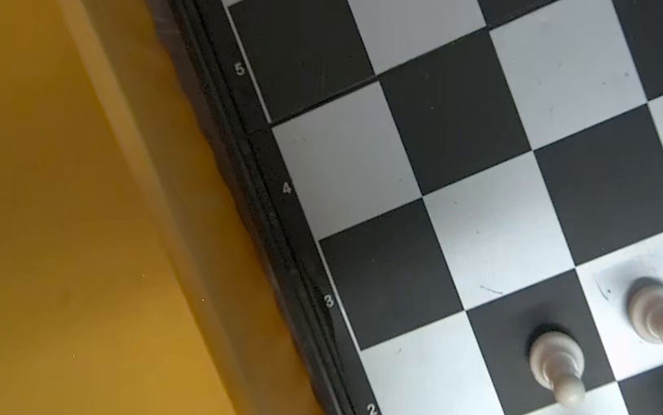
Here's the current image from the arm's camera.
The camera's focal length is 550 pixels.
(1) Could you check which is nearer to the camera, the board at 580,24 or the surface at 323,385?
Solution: the board at 580,24
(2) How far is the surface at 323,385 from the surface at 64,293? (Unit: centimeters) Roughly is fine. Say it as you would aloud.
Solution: ten centimetres
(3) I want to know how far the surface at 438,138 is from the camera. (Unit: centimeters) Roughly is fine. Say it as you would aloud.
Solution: sixteen centimetres
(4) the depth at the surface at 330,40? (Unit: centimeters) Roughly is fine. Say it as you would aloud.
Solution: seventeen centimetres
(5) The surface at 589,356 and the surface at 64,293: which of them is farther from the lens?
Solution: the surface at 64,293
